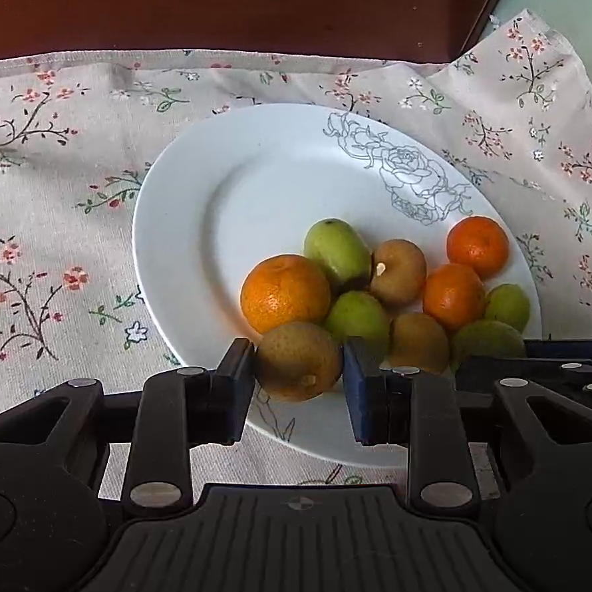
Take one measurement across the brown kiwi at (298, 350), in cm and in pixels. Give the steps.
Physical span: about 2.6 cm
Edge pixels: (297, 322), (301, 401)
Span in pixels = sqrt((301 - 297)^2 + (401 - 322)^2) = 79 px
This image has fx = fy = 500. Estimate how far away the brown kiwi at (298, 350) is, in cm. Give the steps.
Distance = focal length * physical span / span in pixels = 500 * 2.6 / 79 = 16.5 cm
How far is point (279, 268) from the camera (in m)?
0.182
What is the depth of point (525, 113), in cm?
36.5
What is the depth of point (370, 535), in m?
0.052
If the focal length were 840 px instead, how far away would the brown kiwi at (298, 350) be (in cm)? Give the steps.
Distance = focal length * physical span / span in pixels = 840 * 2.6 / 79 = 27.6 cm
